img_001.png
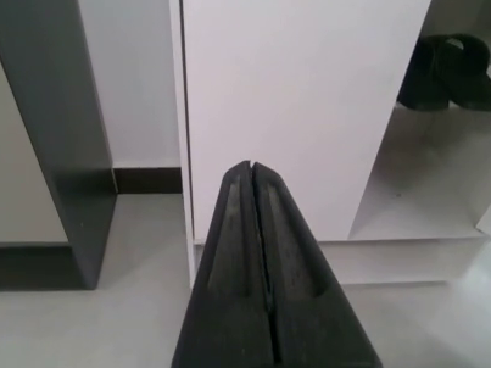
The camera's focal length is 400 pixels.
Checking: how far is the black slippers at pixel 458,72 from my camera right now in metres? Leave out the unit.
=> 0.619
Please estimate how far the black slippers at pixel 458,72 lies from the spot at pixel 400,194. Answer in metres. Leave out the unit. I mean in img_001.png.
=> 0.233
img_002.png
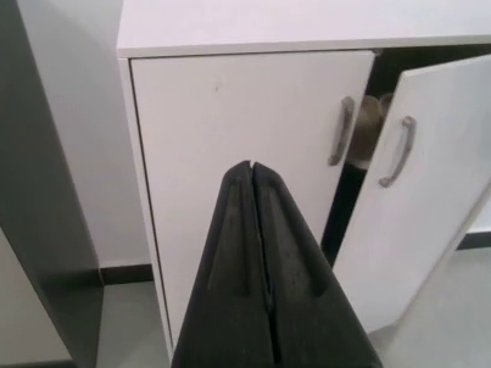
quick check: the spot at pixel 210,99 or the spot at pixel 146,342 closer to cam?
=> spot at pixel 210,99
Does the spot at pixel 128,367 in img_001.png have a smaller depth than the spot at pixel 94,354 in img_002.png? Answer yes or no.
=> Yes
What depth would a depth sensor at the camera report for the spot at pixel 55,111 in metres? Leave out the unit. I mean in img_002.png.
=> 0.717
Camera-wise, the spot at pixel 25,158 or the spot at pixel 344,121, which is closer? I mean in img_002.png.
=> spot at pixel 344,121
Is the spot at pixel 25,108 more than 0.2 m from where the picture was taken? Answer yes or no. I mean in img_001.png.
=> Yes
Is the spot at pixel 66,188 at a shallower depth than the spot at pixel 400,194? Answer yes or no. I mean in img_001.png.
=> Yes
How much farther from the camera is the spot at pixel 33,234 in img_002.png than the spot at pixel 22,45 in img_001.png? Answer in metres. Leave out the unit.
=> 0.140
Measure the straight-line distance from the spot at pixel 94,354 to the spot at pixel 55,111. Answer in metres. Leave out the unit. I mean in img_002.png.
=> 0.577
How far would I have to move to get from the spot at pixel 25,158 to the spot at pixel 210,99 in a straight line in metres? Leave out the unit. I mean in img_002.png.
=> 0.338
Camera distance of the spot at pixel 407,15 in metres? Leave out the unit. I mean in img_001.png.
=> 0.425
